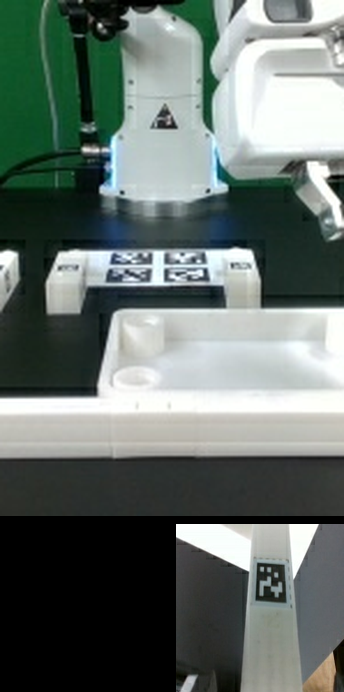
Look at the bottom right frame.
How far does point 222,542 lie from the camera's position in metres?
0.152

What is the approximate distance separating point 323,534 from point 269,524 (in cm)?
10.0

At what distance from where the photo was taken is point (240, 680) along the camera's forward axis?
1.363 ft

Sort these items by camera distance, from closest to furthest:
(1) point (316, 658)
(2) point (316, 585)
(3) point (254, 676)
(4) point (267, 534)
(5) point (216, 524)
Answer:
(3) point (254, 676), (4) point (267, 534), (5) point (216, 524), (2) point (316, 585), (1) point (316, 658)

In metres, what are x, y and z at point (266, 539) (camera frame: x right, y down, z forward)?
(0.005, -0.029, 0.106)

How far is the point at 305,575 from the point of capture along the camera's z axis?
0.699ft

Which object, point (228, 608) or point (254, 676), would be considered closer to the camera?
point (254, 676)

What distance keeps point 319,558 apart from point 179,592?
22.4 centimetres

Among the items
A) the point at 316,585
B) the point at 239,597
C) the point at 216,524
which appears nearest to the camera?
the point at 216,524

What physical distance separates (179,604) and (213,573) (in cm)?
8.7

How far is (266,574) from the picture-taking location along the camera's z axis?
0.094m

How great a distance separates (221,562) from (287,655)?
0.524 ft

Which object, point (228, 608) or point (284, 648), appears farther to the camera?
point (228, 608)

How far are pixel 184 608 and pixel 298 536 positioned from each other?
21.4 cm

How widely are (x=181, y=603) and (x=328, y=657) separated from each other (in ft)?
5.259

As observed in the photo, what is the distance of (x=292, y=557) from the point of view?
0.161 m

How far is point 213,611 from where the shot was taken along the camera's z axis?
265 mm

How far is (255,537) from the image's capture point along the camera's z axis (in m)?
0.106

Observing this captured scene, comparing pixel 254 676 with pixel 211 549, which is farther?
pixel 211 549

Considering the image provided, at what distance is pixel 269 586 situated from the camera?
0.090m

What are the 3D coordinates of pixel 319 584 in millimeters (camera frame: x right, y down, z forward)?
(92, -21, 220)

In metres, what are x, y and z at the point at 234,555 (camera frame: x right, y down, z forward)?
(-0.028, -0.033, 0.159)

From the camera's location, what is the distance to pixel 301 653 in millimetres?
326
